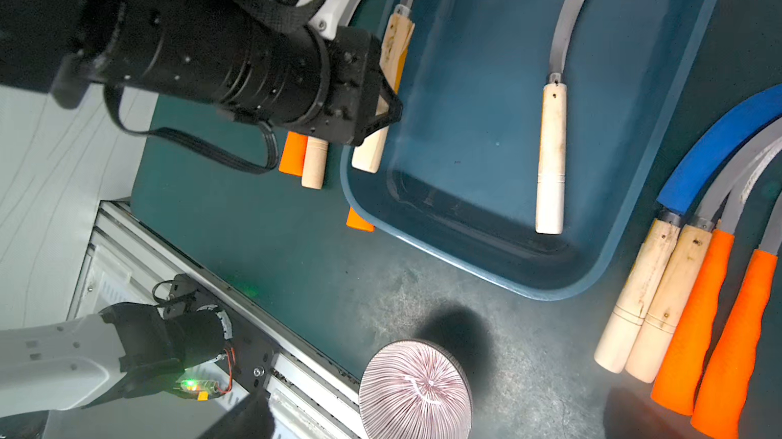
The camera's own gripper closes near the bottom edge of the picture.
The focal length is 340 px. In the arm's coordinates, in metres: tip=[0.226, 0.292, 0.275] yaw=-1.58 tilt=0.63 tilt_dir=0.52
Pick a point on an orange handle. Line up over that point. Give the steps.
Orange handle: at (720, 401)
Going straight down, the gripper lands at: (520, 294)
Error right in the picture ~ 0.153 m
Error up in the picture ~ -0.069 m
Picture right, in the arm's axes = (cos(yaw), sin(yaw)) = (cos(-1.58), sin(-1.58)) = (-0.009, -1.000)
Picture up, in the arm's axes = (-sin(yaw), cos(yaw)) = (1.000, -0.009)
Move = error right * picture right + error up * picture up = 0.153 * (-0.009, -1.000) + (-0.069) * (1.000, -0.009) = (-0.070, -0.152) m
New position = tip + move = (0.226, 0.292) + (-0.070, -0.152) = (0.156, 0.140) m
Length of the move = sqrt((-0.070)**2 + (-0.152)**2) = 0.167 m
Lined up before moving (within 0.02 m)? 0.167 >= 0.02, so no
